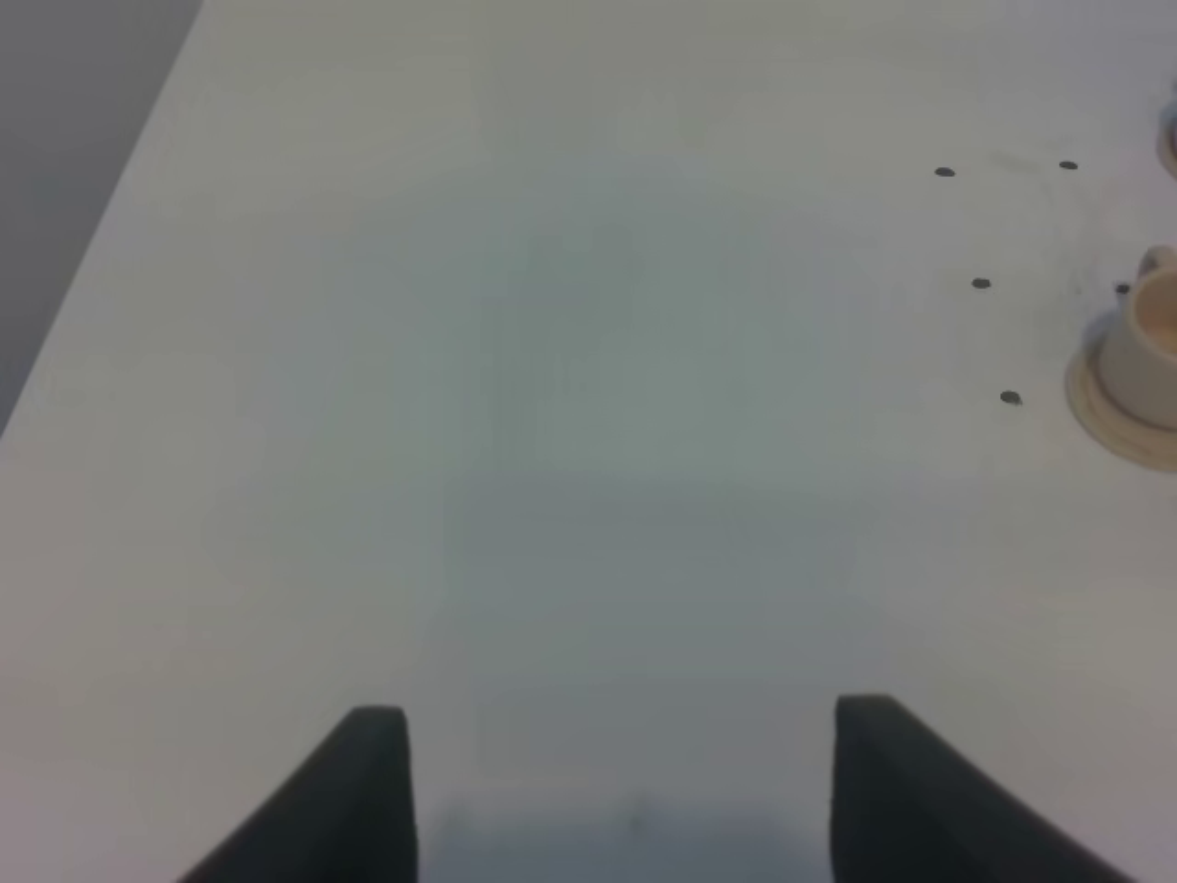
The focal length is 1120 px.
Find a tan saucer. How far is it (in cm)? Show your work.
Position in the image: (1142, 442)
Edge pixels: (1074, 359), (1162, 470)
Size in pixels = √((1162 − 1074)² + (470 − 359)²) = 142 px
True size ≈ 5.2 cm
Distance = focal length × true size / size in pixels = 1120 × 5.2 / 142 = 41.0 cm
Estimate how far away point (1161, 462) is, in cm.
38.9
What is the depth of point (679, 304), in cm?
44.0
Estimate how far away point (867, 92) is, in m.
0.522
